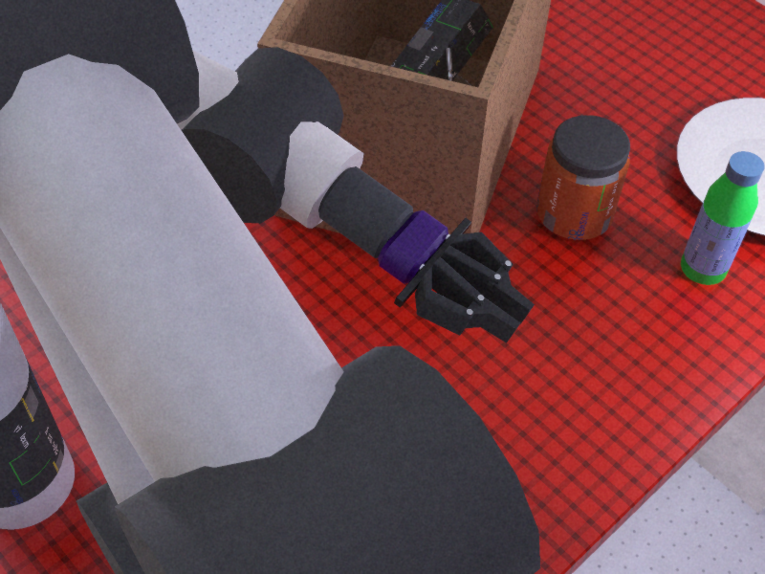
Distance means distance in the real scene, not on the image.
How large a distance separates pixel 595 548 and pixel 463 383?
18.1 cm

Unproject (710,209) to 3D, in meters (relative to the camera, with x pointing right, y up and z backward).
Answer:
(0.294, 0.070, -0.957)

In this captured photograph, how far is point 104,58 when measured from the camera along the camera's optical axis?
0.427 metres

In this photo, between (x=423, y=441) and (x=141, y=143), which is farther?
(x=141, y=143)

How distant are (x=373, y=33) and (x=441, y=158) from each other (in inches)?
13.36

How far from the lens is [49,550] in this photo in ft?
2.807

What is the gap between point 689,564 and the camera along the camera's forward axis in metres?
1.812

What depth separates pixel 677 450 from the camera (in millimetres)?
919

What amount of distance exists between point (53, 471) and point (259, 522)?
54.1cm

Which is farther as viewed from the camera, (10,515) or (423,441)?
(10,515)

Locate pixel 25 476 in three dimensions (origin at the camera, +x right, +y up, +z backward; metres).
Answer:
(-0.272, -0.145, -0.814)

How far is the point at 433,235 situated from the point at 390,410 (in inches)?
15.00

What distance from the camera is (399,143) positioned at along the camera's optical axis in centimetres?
93.2

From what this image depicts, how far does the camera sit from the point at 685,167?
1090 mm

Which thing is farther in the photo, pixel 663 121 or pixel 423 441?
pixel 663 121

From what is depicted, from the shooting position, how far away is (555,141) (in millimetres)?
994

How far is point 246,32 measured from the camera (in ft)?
8.564
